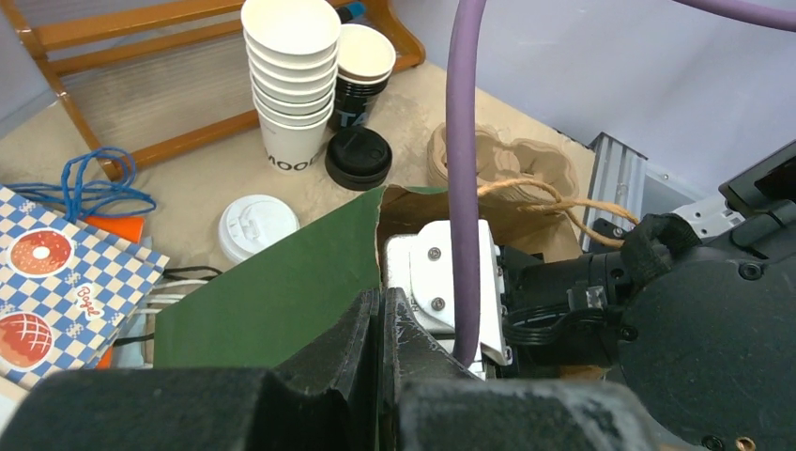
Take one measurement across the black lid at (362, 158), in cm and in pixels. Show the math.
Actual size ≈ 8.6 cm
Edges: (326, 158), (391, 158)
Size in the image = 391 − 326 = 65 px
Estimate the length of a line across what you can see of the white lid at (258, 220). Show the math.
Actual size ≈ 8.3 cm
Edges: (220, 241), (286, 205)
Size in the image = √((286 − 220)² + (241 − 205)²) = 75 px
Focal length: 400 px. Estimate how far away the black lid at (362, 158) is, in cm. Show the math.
Depth = focal length × actual size / size in the image = 400 × 8.6 / 65 = 52.9 cm
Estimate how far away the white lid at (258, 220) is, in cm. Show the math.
Depth = focal length × actual size / size in the image = 400 × 8.3 / 75 = 44.3 cm
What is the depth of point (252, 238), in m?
0.45
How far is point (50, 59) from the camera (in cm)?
47.9
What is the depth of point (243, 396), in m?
0.03
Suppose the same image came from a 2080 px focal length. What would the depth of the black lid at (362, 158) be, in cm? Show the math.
Depth = focal length × actual size / size in the image = 2080 × 8.6 / 65 = 275.2 cm
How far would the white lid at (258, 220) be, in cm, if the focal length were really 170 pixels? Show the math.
Depth = focal length × actual size / size in the image = 170 × 8.3 / 75 = 18.8 cm
